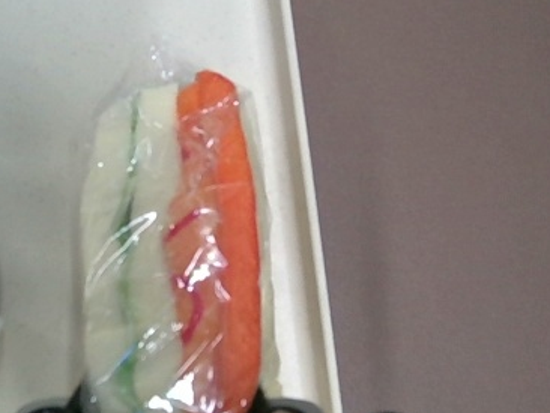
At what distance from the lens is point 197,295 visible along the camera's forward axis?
0.133 metres

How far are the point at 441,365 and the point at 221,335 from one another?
12.3 centimetres

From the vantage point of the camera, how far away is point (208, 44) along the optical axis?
200 millimetres

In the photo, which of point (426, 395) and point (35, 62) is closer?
point (35, 62)

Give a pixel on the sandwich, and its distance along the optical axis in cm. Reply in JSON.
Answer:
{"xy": [176, 259], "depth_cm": 13.5}

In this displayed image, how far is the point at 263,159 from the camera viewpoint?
20.5 centimetres

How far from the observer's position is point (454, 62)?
0.744 ft

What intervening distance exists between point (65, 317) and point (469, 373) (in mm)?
149

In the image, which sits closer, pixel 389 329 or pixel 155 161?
pixel 155 161

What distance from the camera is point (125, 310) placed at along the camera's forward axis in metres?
0.131

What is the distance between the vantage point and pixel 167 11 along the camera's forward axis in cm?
19.6

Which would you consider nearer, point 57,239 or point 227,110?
point 227,110

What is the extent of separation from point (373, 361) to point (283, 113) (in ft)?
0.314

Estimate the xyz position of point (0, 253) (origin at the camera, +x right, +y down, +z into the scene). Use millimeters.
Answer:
(-89, 15, 181)

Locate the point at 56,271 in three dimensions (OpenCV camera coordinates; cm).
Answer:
(-7.2, 2.1, 18.6)

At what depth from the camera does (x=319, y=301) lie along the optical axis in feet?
0.671

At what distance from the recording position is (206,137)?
0.145m
